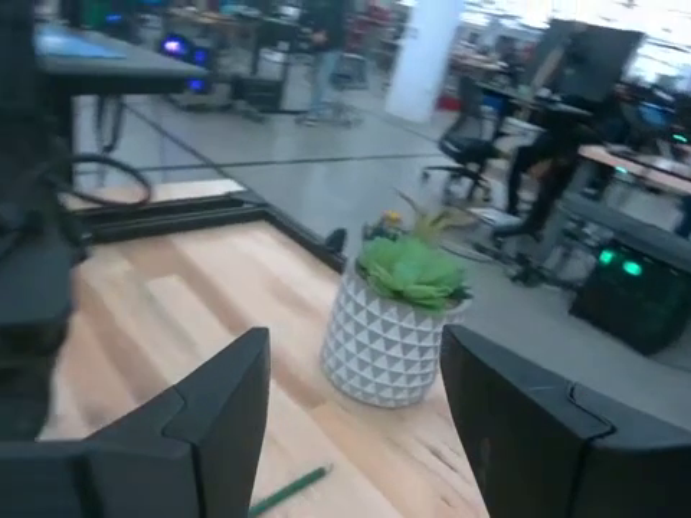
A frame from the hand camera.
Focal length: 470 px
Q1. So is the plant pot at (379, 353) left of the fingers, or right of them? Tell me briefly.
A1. right

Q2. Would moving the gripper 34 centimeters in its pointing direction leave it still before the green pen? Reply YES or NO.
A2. NO.

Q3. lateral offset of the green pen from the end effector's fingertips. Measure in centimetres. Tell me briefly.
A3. 0.6 centimeters left.

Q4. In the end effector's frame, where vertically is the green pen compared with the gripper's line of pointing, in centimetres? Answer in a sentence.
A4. Move 25.7 centimeters down.

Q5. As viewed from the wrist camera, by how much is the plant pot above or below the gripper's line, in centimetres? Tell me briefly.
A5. Estimate: 18.9 centimeters down.

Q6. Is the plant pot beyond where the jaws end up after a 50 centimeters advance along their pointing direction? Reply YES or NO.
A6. NO.

